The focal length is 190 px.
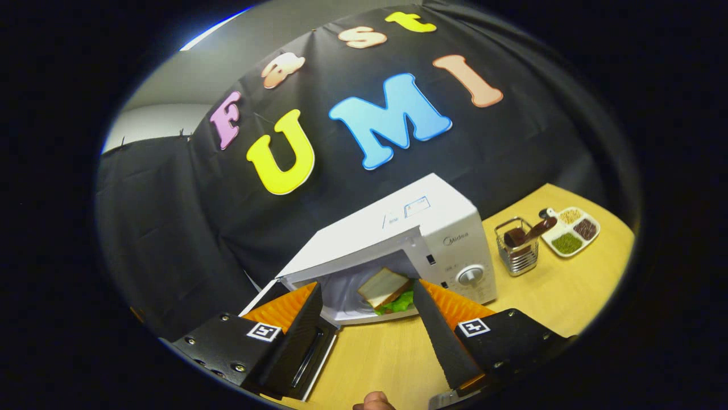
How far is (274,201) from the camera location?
627 mm

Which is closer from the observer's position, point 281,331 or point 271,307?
point 281,331

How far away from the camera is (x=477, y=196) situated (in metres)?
0.529

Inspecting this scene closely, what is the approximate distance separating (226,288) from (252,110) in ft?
3.108

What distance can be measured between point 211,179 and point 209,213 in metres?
0.207

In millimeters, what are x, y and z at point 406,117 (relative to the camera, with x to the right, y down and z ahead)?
(130, -330, 502)

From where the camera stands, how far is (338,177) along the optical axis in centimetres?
58.1

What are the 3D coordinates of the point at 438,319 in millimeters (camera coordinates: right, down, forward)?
(44, 76, 85)

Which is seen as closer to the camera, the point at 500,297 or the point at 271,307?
the point at 271,307

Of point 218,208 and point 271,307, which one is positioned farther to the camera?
point 218,208

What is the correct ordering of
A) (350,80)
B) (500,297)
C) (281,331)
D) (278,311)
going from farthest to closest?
(350,80), (500,297), (278,311), (281,331)

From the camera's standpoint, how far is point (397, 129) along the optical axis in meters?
0.516

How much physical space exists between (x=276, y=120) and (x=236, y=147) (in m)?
0.235

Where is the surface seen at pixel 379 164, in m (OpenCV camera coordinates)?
(0.043, -0.158, 0.555)

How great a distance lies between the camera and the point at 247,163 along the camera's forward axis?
0.599 m

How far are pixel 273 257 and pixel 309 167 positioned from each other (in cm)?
47.0

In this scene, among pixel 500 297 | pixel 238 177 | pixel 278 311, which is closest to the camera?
pixel 278 311

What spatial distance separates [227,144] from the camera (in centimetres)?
58.6

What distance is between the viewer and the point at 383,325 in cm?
34.4

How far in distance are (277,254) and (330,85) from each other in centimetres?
78.3

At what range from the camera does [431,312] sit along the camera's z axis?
101 millimetres

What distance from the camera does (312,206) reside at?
2.019 feet

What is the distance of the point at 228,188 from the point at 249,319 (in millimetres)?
805
